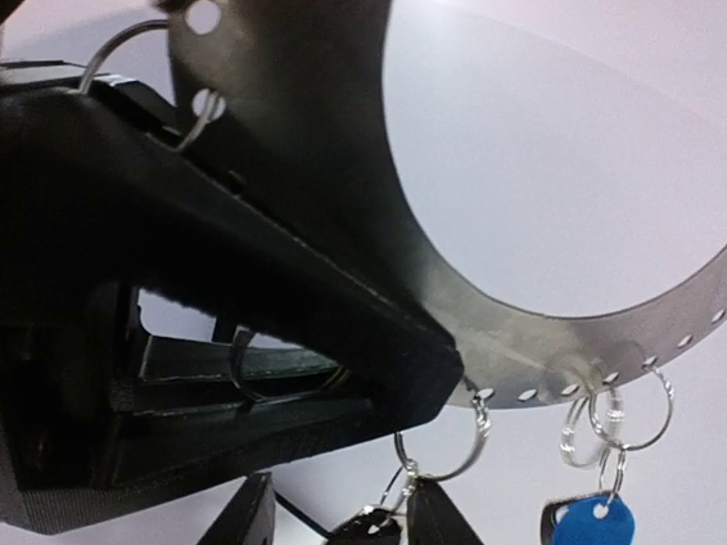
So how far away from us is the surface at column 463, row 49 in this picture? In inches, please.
23.6 inches
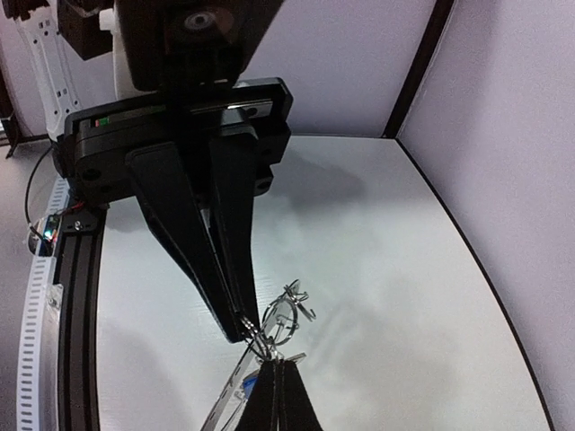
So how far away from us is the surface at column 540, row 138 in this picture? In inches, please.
16.3 inches
